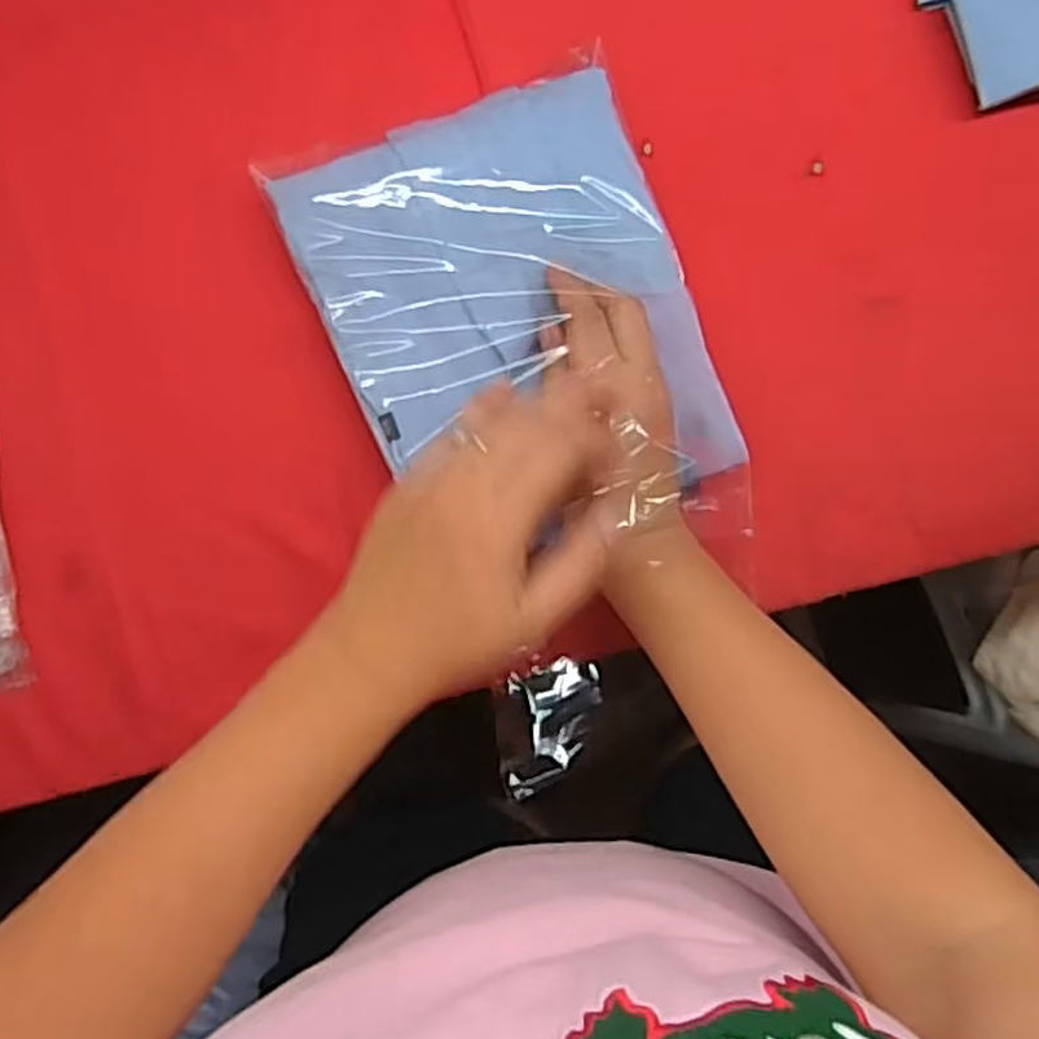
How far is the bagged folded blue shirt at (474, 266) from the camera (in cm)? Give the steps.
Opposite edges: (541, 83), (689, 488)
Actual span ≈ 24.5 cm
Apparent span = √((689 − 541)² + (488 − 83)²) = 431 px
Focal length ≈ 880 px
Distance from the camera = focal length × actual span / apparent span = 880 × 24.5 / 431 = 50.0 cm
